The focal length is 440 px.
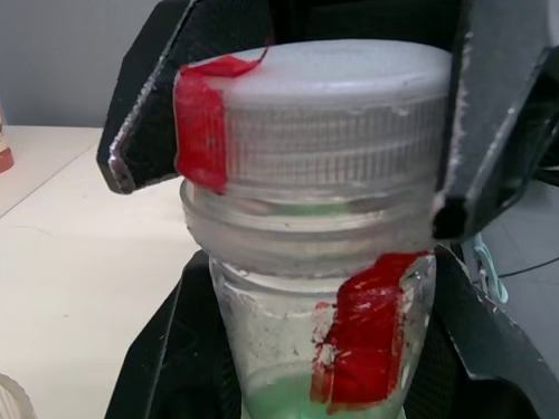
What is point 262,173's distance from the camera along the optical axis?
0.052 metres

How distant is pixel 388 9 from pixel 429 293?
67 mm

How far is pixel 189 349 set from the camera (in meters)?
0.060

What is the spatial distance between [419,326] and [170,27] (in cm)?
5.6

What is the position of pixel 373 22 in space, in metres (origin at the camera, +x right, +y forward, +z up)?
(0.021, 0.099, 0.042)

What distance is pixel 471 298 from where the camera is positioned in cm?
6.4

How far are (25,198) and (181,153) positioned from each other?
1.551 ft

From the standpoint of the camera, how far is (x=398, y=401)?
6.5 cm

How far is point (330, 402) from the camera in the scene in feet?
0.209

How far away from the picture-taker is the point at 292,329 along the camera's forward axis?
59 mm

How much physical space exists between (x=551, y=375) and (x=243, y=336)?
4.0cm

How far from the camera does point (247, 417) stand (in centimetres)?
7.5

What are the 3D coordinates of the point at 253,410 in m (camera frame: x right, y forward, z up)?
(-0.004, 0.072, -0.033)

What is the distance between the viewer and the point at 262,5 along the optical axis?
0.093 meters

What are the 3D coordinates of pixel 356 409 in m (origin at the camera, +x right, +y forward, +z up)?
(0.011, 0.063, -0.029)

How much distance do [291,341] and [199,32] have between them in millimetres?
49

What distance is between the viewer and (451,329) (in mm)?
60
